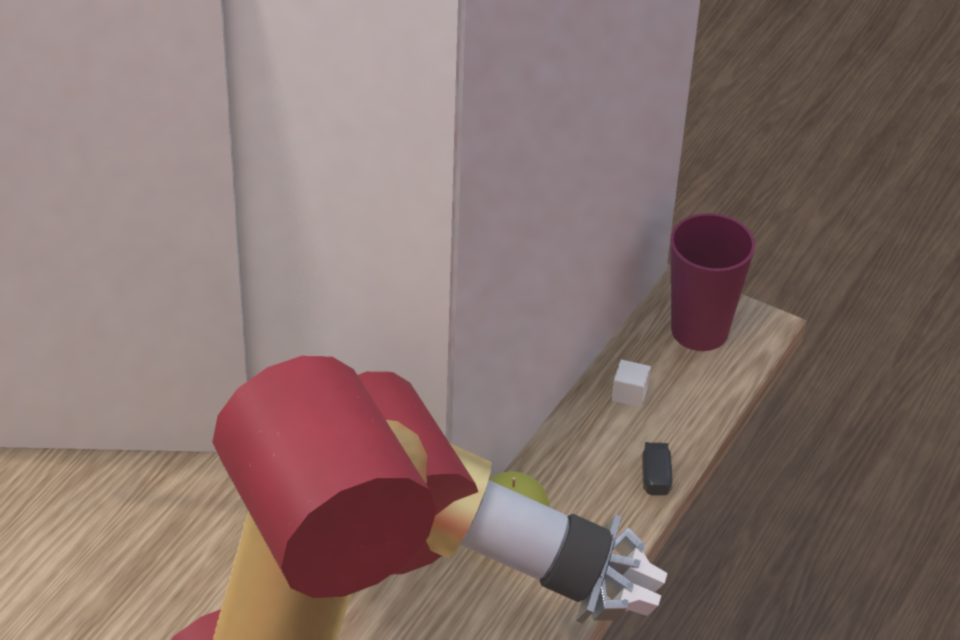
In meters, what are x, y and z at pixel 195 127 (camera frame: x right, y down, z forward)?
(-0.216, -0.146, 1.627)

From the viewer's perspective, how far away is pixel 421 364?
1693 millimetres

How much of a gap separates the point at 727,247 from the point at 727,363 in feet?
0.353

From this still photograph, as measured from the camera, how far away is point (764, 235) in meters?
3.491

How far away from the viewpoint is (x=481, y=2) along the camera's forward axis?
145.5 cm

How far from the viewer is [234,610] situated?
1.418 metres

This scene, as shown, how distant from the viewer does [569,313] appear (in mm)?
1873

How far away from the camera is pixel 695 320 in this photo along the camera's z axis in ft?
6.449

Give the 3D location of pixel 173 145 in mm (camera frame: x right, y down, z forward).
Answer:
(-234, -133, 1640)

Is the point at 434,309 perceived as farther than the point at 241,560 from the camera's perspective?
Yes

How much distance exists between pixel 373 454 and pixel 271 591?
0.131 meters

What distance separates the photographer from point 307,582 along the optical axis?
4.408ft

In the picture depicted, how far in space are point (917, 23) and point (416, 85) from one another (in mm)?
2580

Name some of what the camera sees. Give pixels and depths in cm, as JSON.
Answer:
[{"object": "block", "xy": [631, 383], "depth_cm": 192.7}]

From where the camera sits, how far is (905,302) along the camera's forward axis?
3389 mm

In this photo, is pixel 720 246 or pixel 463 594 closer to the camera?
pixel 463 594

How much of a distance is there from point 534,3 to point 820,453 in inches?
68.42

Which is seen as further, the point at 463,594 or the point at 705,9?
the point at 705,9
